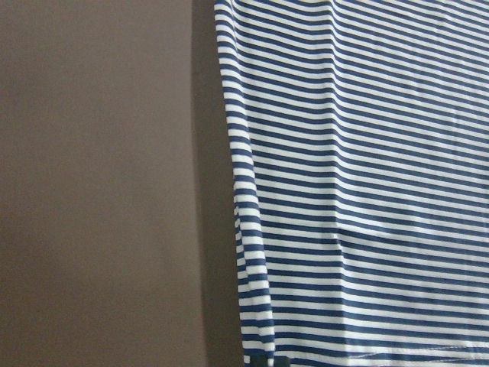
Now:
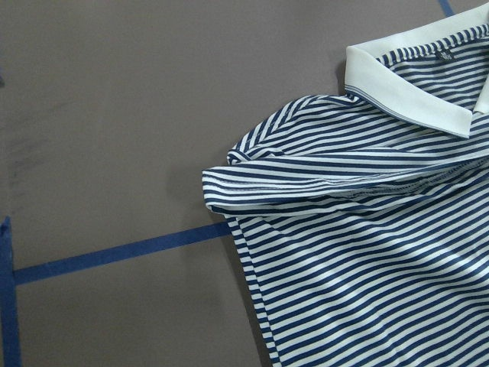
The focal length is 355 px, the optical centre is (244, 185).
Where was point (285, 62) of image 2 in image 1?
out of view
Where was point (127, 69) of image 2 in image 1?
out of view
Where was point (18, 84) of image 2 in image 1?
out of view
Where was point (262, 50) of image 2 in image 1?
out of view
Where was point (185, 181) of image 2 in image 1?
out of view
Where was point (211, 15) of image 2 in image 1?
out of view
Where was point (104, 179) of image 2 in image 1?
out of view
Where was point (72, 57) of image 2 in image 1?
out of view
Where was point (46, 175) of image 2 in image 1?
out of view
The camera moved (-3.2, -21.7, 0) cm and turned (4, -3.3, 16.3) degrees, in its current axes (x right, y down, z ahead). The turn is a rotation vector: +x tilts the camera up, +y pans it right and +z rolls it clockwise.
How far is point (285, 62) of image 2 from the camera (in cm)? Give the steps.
In image 1: out of view, so can't triangulate
Depth by eye ≈ 29.0 cm
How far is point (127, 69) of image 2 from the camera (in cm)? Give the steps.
In image 1: out of view, so can't triangulate
Depth by eye ≈ 27.1 cm
